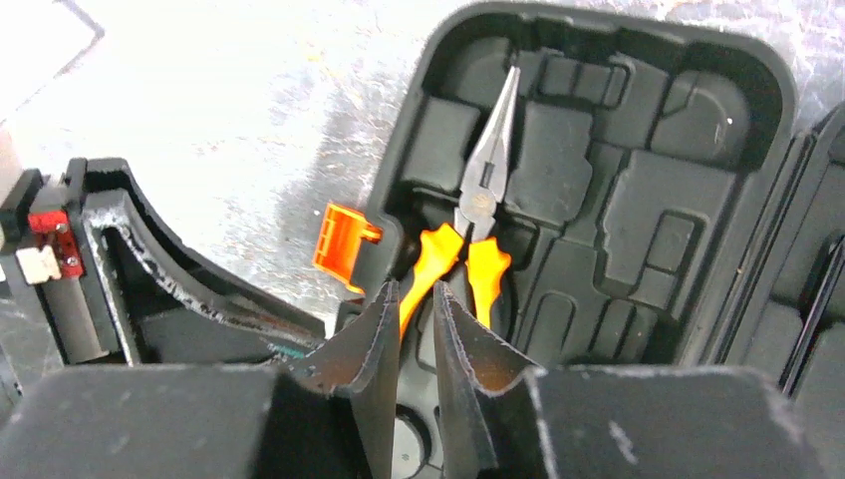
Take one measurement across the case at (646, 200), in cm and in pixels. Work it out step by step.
Real span: about 17.3 cm
Edges: (386, 152), (828, 235)
Apparent span = sqrt((828 - 386)^2 + (235 - 152)^2) = 450 px
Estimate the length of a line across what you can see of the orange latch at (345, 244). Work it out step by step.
Real span: about 3.8 cm
Edges: (335, 277), (357, 212)
Apparent span = sqrt((357 - 335)^2 + (277 - 212)^2) = 69 px
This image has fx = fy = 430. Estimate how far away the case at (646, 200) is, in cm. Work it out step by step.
Depth = focal length * real span / apparent span = 430 * 17.3 / 450 = 16.5 cm
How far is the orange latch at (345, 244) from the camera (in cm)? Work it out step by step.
Depth = focal length * real span / apparent span = 430 * 3.8 / 69 = 23.7 cm
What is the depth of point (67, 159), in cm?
30.7
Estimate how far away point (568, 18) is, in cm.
17.7
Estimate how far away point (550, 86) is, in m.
0.198
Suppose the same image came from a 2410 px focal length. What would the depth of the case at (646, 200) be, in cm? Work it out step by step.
Depth = focal length * real span / apparent span = 2410 * 17.3 / 450 = 92.7 cm
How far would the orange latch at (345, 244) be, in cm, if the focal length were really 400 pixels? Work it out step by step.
Depth = focal length * real span / apparent span = 400 * 3.8 / 69 = 22.0 cm
